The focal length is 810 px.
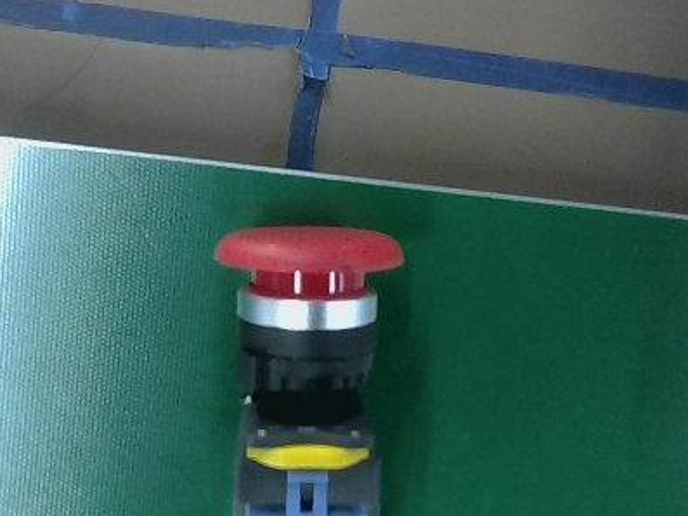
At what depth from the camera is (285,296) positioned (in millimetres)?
175

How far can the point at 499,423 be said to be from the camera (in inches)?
7.71

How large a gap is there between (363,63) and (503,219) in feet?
0.29

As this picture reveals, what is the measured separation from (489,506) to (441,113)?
0.12 meters

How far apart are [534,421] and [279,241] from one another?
77 mm

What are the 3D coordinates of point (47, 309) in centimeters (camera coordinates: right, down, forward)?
(-7.0, 1.2, 18.6)

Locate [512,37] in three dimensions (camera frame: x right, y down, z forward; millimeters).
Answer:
(53, -70, 261)

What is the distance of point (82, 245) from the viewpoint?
0.19 m

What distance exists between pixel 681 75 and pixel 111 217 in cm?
18.7

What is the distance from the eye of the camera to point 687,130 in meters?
0.27

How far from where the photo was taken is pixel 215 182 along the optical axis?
18.8cm

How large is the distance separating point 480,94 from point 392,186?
8.5cm

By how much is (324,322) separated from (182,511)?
0.198 ft

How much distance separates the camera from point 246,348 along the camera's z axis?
181 mm

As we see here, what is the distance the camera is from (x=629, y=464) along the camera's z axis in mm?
199

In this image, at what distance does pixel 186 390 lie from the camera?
0.622ft

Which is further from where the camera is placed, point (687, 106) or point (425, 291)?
point (687, 106)

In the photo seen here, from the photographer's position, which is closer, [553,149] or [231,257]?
[231,257]

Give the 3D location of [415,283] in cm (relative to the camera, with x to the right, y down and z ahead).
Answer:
(1.7, 0.6, 19.3)

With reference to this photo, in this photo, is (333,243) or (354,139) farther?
(354,139)

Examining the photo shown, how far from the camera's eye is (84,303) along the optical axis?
0.19 meters
